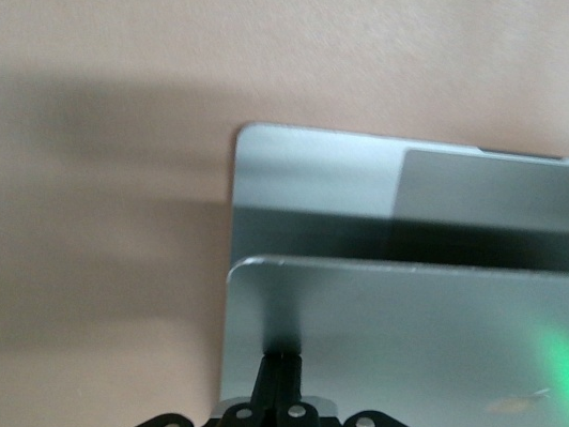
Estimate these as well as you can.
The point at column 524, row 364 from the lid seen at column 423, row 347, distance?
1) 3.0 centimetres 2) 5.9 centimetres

2

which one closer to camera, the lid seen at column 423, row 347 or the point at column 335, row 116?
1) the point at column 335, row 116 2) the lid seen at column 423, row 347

2

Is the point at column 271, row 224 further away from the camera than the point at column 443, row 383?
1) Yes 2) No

1

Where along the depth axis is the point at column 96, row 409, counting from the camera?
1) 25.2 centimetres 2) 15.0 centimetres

1

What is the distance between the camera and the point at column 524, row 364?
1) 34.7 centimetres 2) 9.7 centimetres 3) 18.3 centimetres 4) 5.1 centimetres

3

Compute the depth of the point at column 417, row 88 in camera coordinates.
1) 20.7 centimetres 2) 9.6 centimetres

1

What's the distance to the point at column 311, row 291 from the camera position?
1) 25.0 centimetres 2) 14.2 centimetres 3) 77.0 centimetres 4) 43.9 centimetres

2

